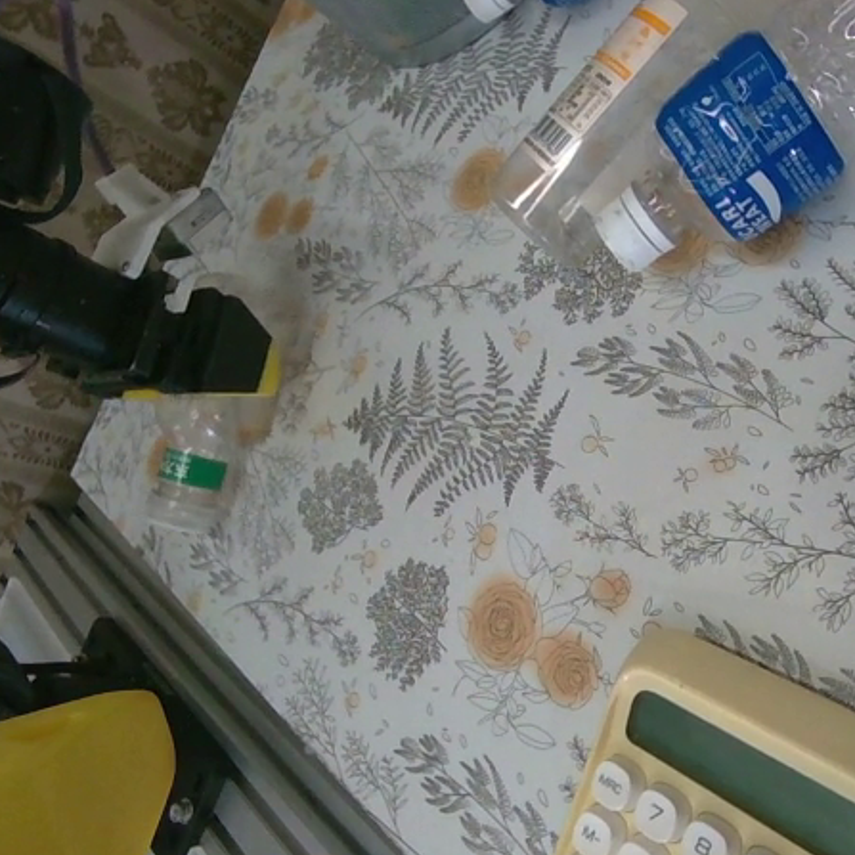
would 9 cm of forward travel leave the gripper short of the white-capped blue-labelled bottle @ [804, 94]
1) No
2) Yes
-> 2
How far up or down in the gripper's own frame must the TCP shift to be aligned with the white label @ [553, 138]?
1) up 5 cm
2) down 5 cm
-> 1
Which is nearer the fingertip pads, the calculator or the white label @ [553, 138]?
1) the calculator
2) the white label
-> 1
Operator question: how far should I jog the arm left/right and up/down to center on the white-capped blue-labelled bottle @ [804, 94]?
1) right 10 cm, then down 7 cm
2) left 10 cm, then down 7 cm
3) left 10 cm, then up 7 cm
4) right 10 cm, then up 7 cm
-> 4
